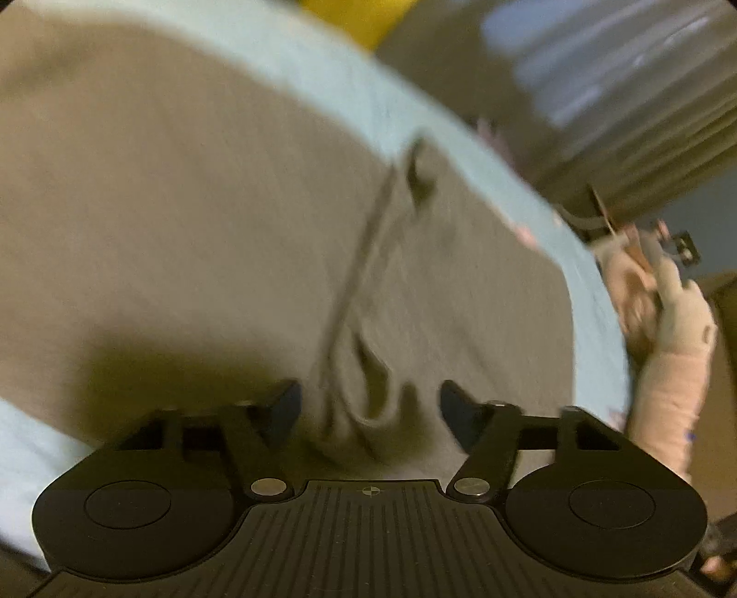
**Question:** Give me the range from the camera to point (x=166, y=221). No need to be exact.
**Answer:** About 0.14 metres.

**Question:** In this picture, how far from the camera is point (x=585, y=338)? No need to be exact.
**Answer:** About 0.49 metres.

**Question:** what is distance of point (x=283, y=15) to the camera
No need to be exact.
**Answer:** About 0.29 metres.

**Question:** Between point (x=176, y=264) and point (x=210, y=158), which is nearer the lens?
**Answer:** Point (x=176, y=264).

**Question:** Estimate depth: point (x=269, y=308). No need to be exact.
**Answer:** About 0.16 metres.

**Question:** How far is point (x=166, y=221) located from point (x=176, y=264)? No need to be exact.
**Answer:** About 0.02 metres.

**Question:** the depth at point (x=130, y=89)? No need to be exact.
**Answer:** About 0.13 metres.

